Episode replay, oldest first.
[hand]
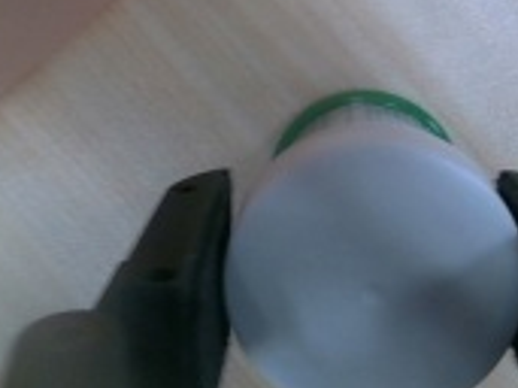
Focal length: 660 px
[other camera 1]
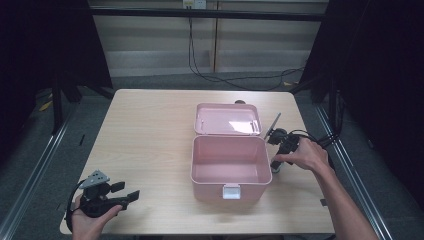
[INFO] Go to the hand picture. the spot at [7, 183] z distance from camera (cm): 14.8
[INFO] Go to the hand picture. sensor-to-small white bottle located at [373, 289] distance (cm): 8.0
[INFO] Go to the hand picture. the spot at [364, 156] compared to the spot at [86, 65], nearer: spot at [364, 156]
